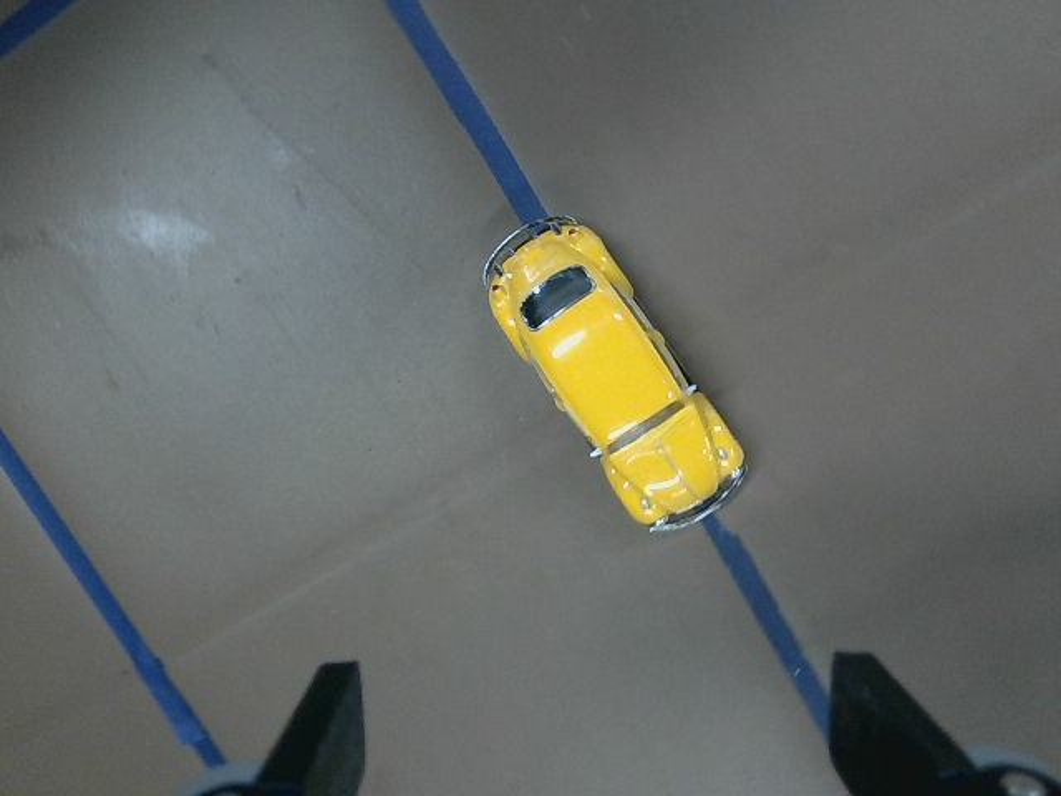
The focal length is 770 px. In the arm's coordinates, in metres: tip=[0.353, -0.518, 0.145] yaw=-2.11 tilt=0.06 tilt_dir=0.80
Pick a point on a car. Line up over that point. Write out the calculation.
Car: at (566, 307)
Where the gripper would land: (585, 504)
Offset right in the picture ≈ -0.005 m
Offset up in the picture ≈ 0.079 m
Picture right, in the arm's axes = (cos(yaw), sin(yaw)) = (cos(-2.11), sin(-2.11)) = (-0.513, -0.858)
Picture up, in the arm's axes = (-sin(yaw), cos(yaw)) = (0.858, -0.513)
Move = offset right × picture right + offset up × picture up = -0.005 × (-0.513, -0.858) + 0.079 × (0.858, -0.513) = (0.070, -0.036) m
Target = tip + move = (0.353, -0.518) + (0.070, -0.036) = (0.423, -0.554) m
Distance to move = √(0.070² + (-0.036)²) = 0.079 m
Lined up before moving (within 0.02 m)? 0.079 ≥ 0.02, so no
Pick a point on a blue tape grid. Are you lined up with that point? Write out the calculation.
Blue tape grid: at (491, 136)
Where the gripper would land: (585, 504)
Offset right in the picture ≈ -0.032 m
Offset up in the picture ≈ 0.144 m
Picture right, in the arm's axes = (cos(yaw), sin(yaw)) = (cos(-2.11), sin(-2.11)) = (-0.513, -0.858)
Picture up, in the arm's axes = (-sin(yaw), cos(yaw)) = (0.858, -0.513)
Move = offset right × picture right + offset up × picture up = -0.032 × (-0.513, -0.858) + 0.144 × (0.858, -0.513) = (0.140, -0.046) m
Target = tip + move = (0.353, -0.518) + (0.140, -0.046) = (0.493, -0.564) m
Distance to move = √(0.140² + (-0.046)²) = 0.147 m
Lined up (within 0.02 m)? 0.147 ≥ 0.02, so no
